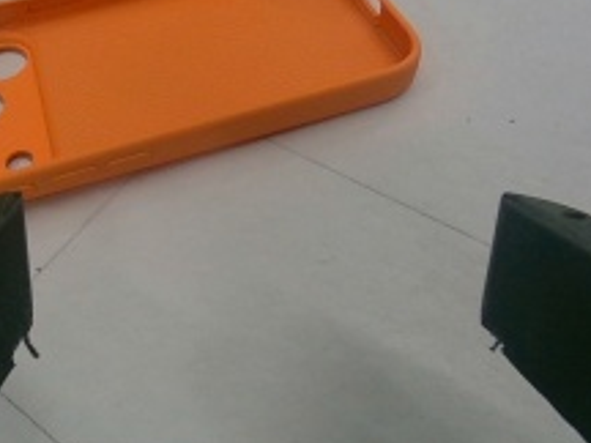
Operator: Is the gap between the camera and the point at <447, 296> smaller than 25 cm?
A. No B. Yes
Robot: B
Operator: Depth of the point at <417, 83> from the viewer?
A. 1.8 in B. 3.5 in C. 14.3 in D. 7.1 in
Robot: D
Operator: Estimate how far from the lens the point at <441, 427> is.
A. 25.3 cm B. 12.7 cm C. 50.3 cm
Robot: B
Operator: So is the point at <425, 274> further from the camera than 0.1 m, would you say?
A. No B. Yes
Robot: B
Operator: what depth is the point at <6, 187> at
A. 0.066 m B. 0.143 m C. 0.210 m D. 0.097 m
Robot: B
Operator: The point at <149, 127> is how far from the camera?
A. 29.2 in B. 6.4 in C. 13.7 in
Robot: B
